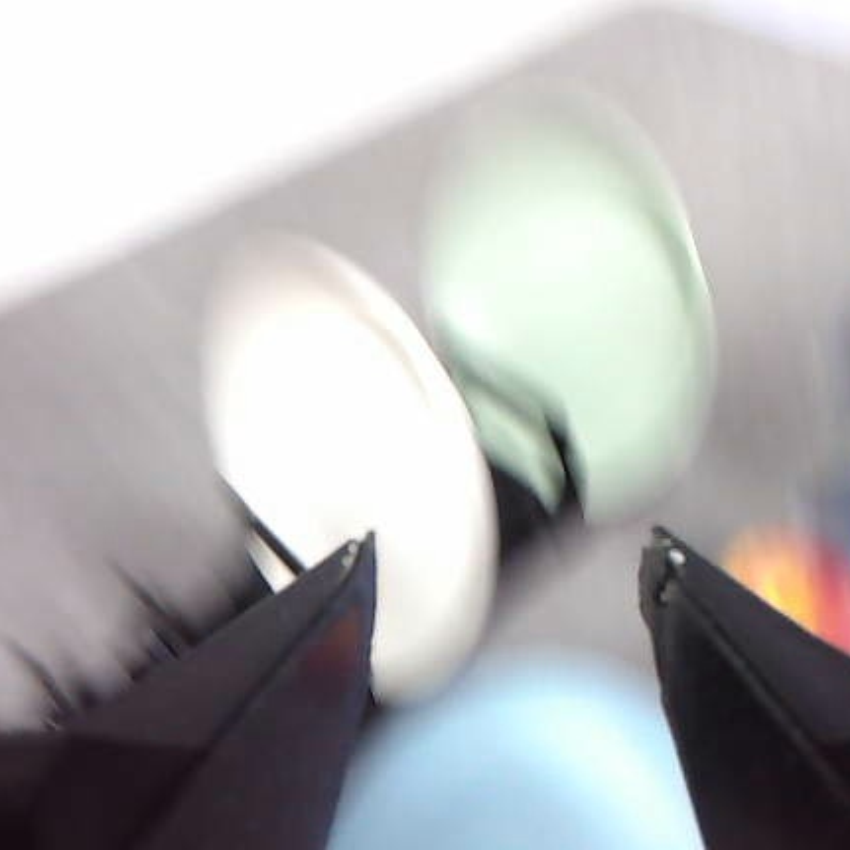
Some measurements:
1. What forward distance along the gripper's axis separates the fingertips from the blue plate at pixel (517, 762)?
Roughly 0.236m.
